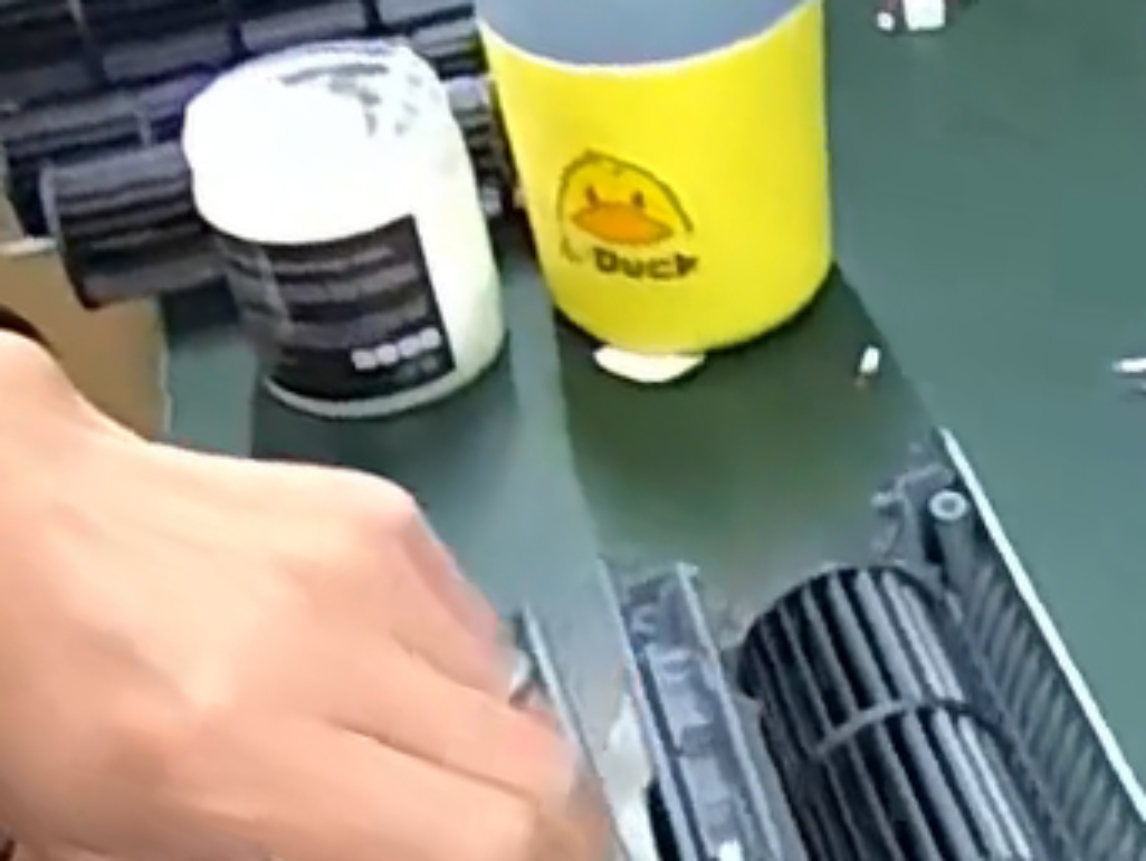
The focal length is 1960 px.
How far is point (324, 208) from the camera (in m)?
0.520
